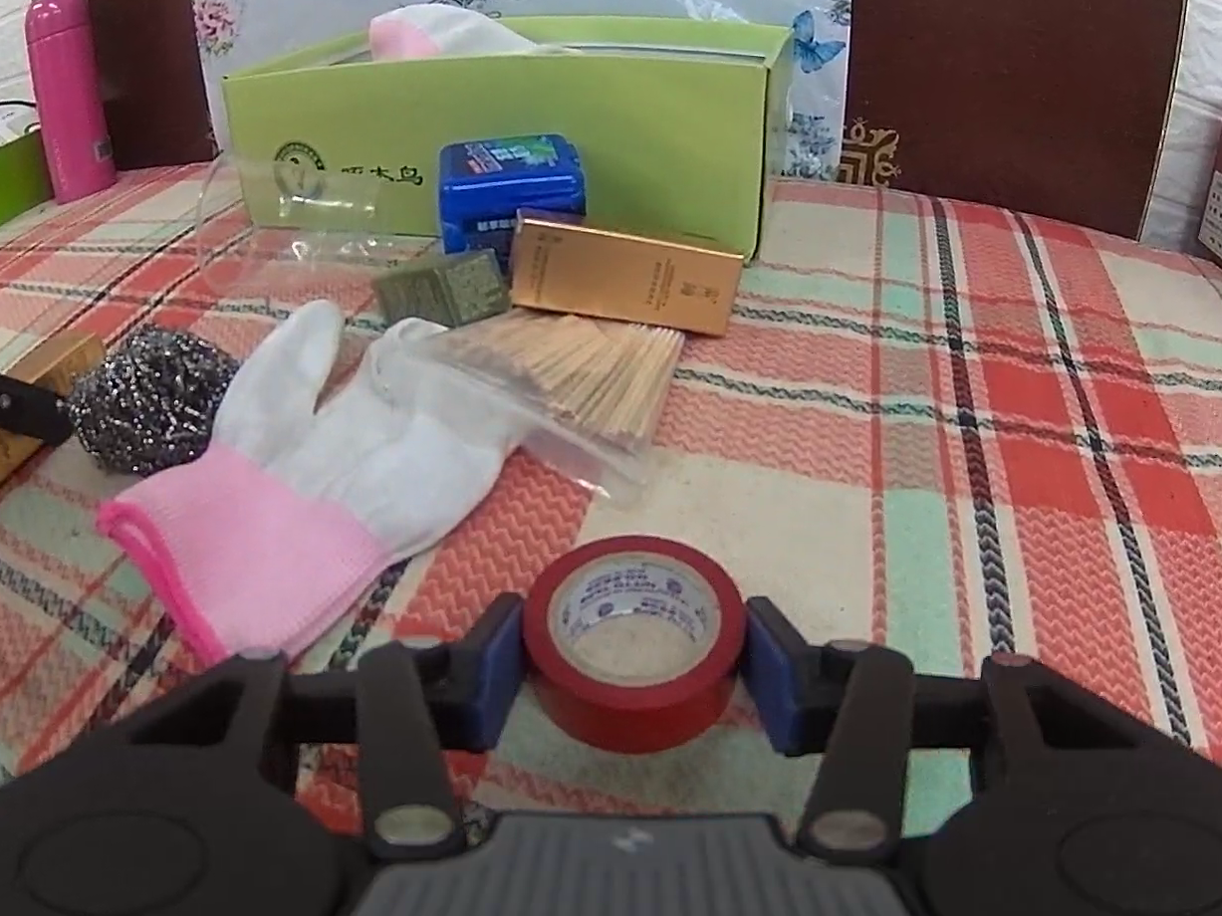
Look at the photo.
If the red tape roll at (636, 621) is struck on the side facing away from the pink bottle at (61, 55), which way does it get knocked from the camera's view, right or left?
left
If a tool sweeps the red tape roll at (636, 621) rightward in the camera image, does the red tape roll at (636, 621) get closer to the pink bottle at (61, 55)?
no
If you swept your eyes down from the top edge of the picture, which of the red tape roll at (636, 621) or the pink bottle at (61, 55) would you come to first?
the pink bottle
